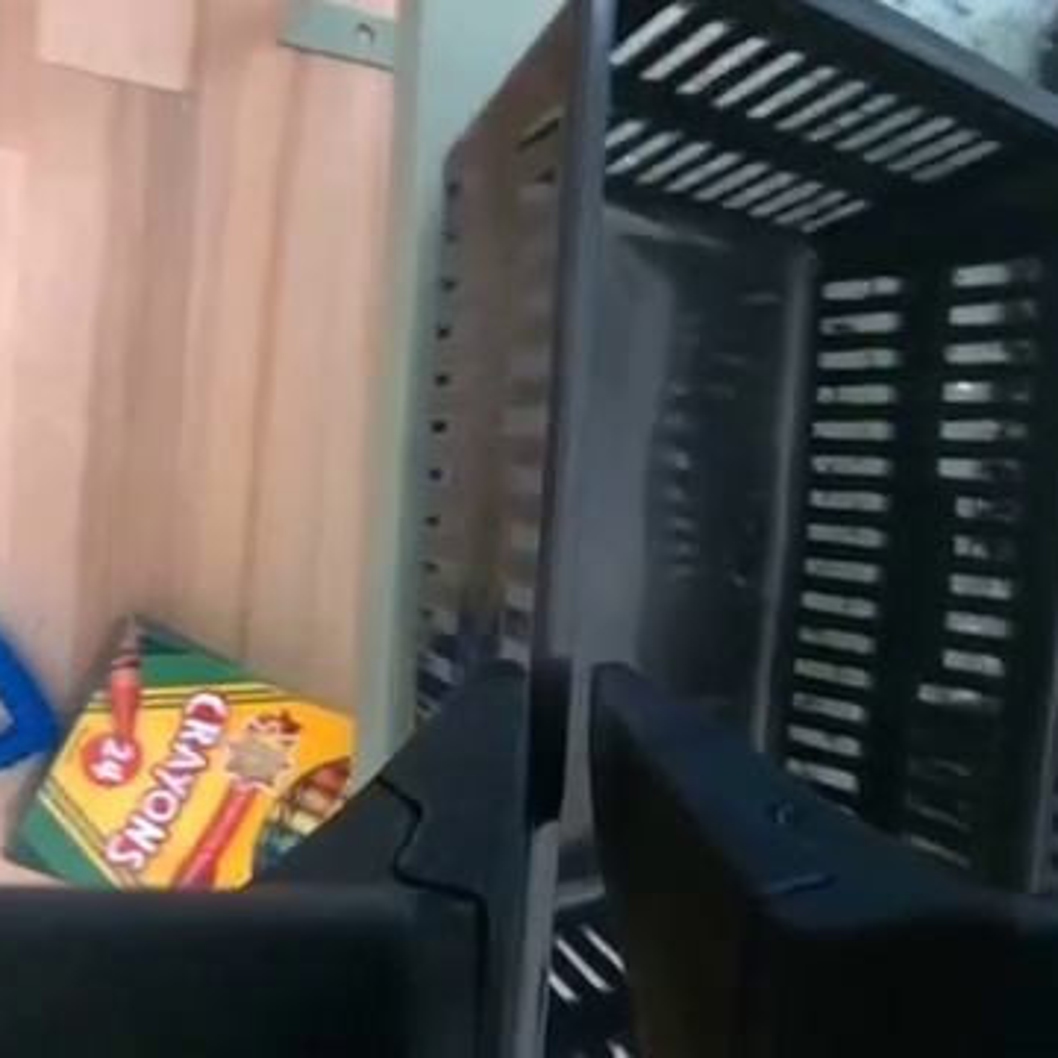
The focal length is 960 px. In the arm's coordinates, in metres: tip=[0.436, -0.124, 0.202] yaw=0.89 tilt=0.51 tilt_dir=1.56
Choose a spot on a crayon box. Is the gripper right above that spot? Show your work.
Crayon box: pixel (198, 768)
Going straight down, the gripper lands at: (420, 633)
Offset right in the picture ≈ -0.019 m
Offset up in the picture ≈ -0.058 m
Picture right, in the arm's axes = (cos(yaw), sin(yaw)) = (cos(0.89), sin(0.89)) = (0.629, 0.777)
Picture up, in the arm's axes = (-sin(yaw), cos(yaw)) = (-0.777, 0.629)
Move = offset right × picture right + offset up × picture up = -0.019 × (0.629, 0.777) + (-0.058) × (-0.777, 0.629) = (0.033, -0.051) m
Goal = tip + move = (0.436, -0.124) + (0.033, -0.051) = (0.469, -0.175) m
Distance to move = √(0.033² + (-0.051)²) = 0.061 m
Lined up (within 0.02 m)? 0.061 ≥ 0.02, so no
